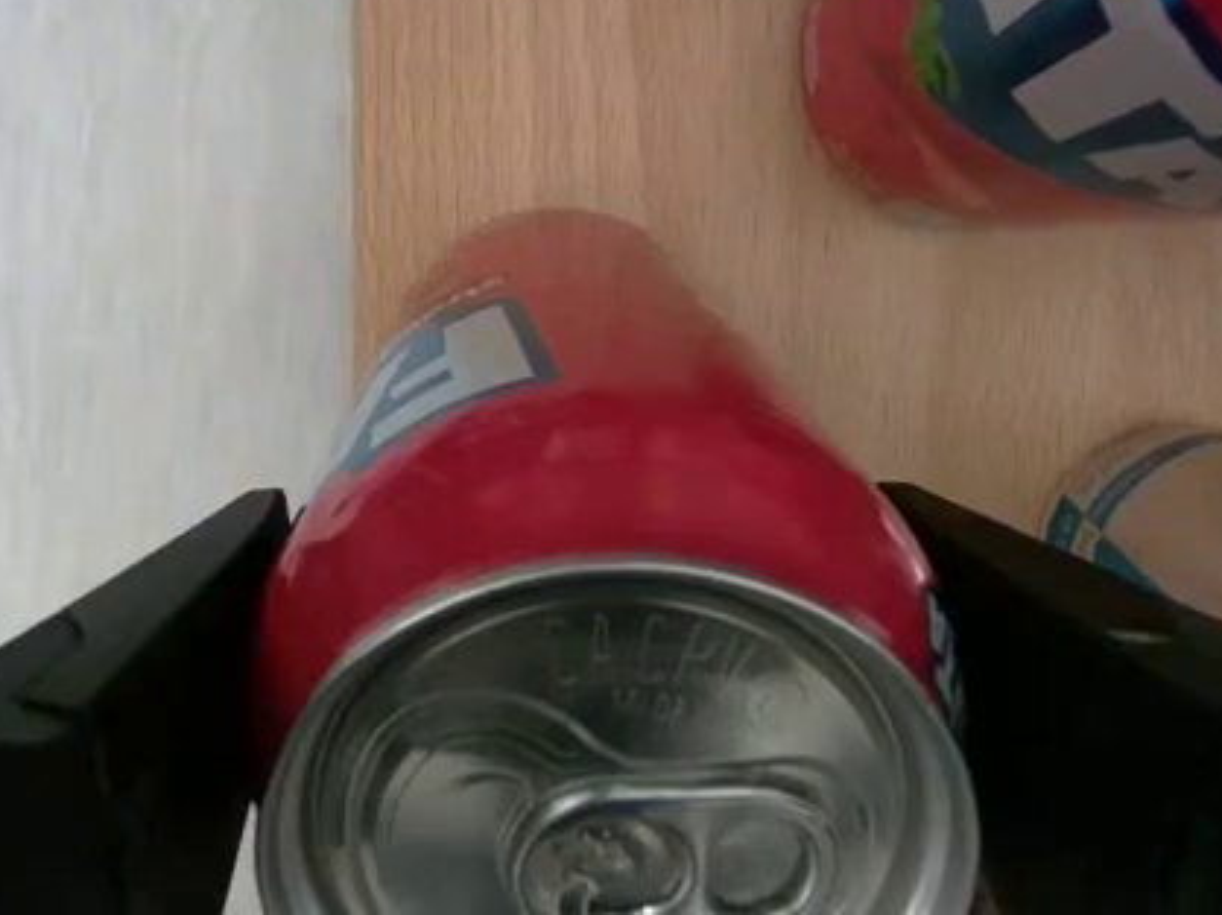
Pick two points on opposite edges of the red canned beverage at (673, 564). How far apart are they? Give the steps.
True size ~ 5.4 cm
Edge pixels: (279, 564), (925, 564)
Size in pixels = 925 - 279 = 646 px
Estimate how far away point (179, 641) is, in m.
0.07
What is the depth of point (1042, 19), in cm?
9.8
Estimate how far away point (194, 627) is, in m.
0.07
